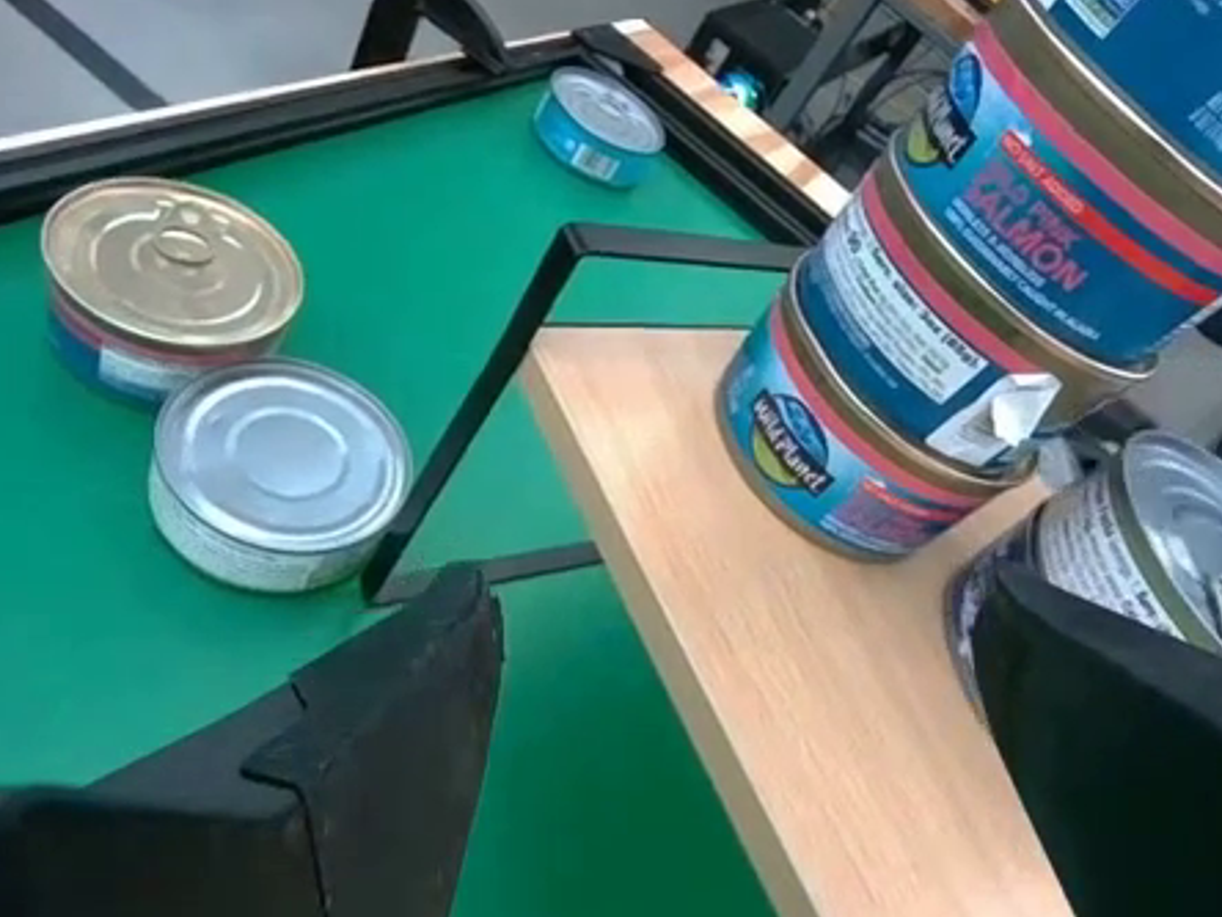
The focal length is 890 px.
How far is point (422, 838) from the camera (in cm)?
7.9
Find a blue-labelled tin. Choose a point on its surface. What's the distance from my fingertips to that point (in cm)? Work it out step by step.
Where the fingertips would meet: at (735, 613), depth ≈ 11.0 cm
Blue-labelled tin: at (1113, 240), depth ≈ 17.4 cm
Ahead = object depth − fingertip depth = 17.4 − 11.0 = 6.4 cm
Right of the fingertips ≈ 8.1 cm
Down from the fingertips ≈ -6.2 cm
Total distance = √(ahead² + right² + down²) = √(6.4² + 8.1² + (-6.2)²) = 12.0 cm
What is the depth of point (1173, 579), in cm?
20.0
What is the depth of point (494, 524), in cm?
38.9
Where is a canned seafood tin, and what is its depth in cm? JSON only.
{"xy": [279, 472], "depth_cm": 31.2}
